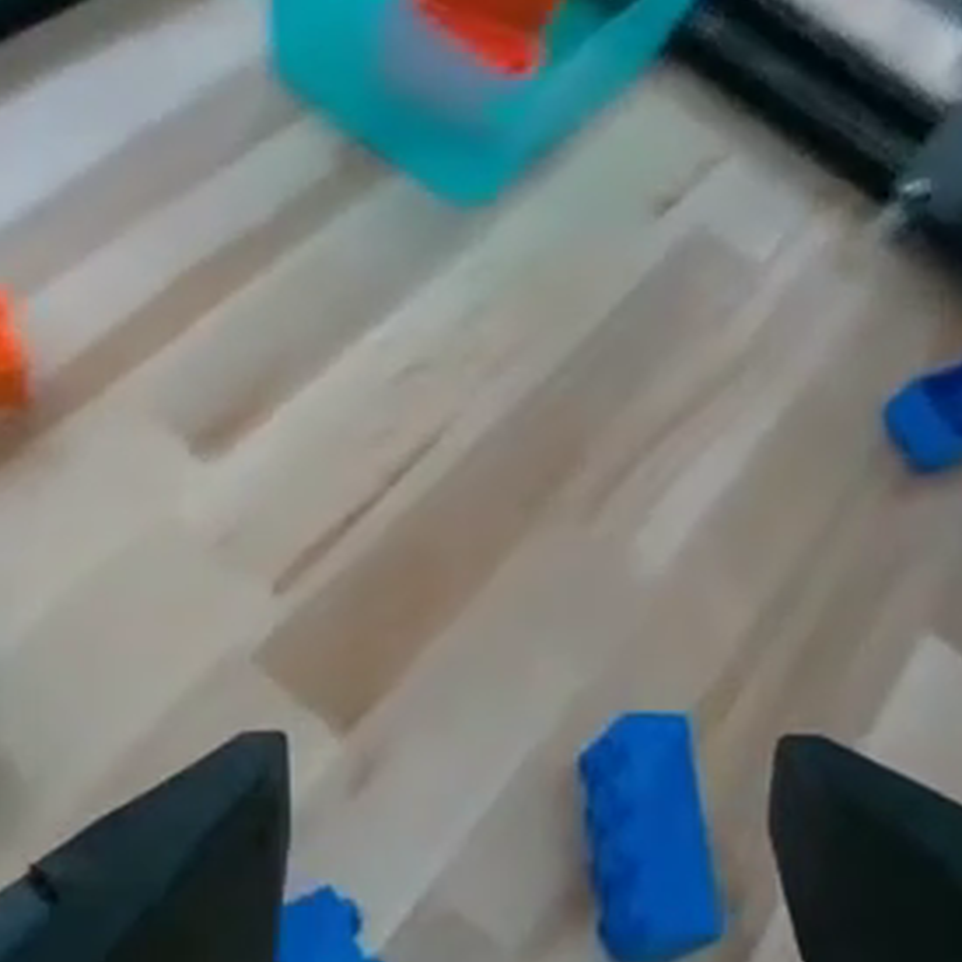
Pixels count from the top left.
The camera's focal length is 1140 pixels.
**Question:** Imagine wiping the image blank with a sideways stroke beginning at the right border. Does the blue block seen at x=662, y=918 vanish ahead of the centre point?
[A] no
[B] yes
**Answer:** B

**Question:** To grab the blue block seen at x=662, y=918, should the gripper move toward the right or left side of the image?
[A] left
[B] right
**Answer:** B

